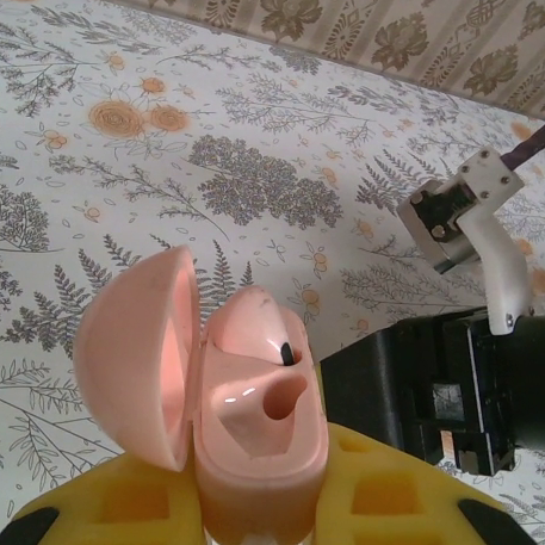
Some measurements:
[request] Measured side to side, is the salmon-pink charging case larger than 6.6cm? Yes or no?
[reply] No
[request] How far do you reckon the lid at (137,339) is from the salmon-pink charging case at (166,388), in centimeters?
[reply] Around 0.8cm
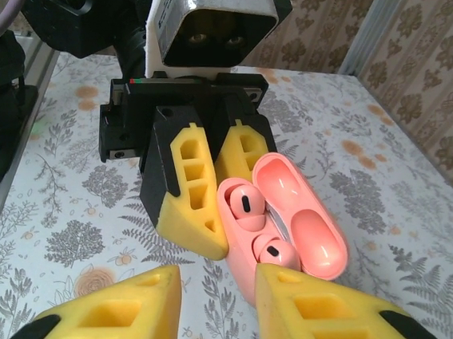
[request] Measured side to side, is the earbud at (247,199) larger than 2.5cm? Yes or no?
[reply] No
